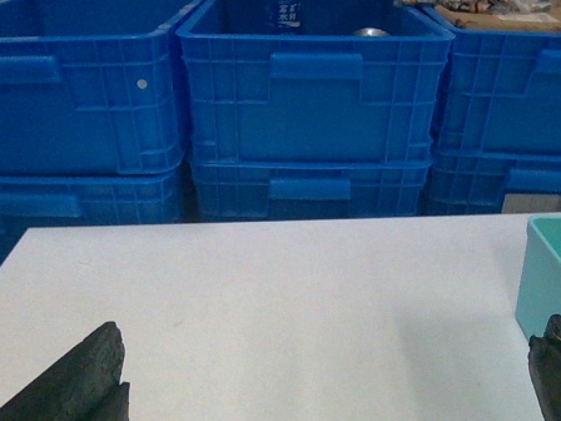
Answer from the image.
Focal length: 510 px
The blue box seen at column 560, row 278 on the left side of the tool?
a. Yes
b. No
b

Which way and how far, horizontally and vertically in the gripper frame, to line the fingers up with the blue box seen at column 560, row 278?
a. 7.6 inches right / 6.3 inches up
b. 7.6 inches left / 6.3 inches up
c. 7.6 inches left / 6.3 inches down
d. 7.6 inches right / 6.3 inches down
d

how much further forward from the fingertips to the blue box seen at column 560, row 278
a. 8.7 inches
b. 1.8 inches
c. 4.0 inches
a

